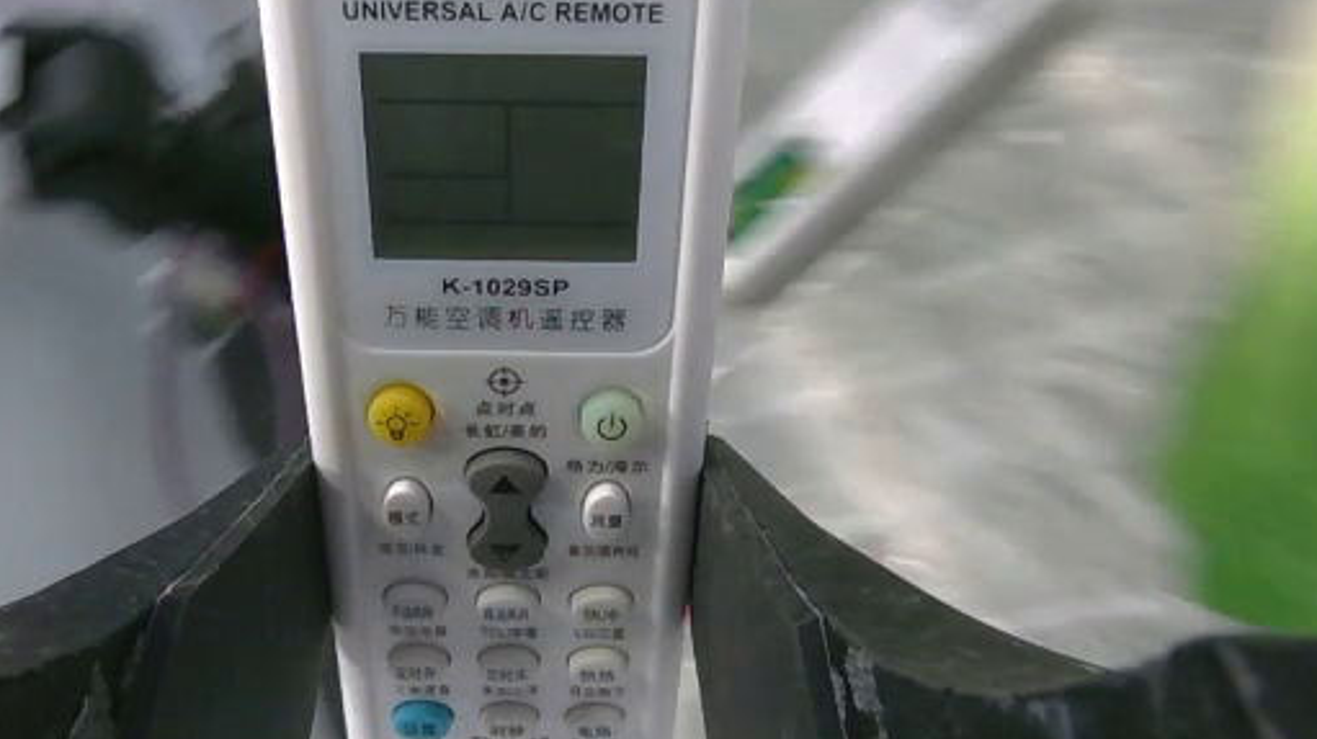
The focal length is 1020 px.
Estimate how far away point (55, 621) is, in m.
0.081
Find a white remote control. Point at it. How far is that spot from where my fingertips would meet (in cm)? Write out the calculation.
Where the fingertips would meet: pixel (510, 458), depth ~ 14.9 cm
White remote control: pixel (509, 47), depth ~ 10.0 cm
Forward = object depth - fingertip depth = 10.0 - 14.9 = -4.9 cm
Right of the fingertips ~ 0.2 cm
Down from the fingertips ~ -4.7 cm
Straight-line distance = sqrt(forward**2 + right**2 + down**2) = sqrt((-4.9)**2 + 0.2**2 + (-4.7)**2) = 6.8 cm
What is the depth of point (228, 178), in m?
0.515
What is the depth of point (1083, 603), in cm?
27.8
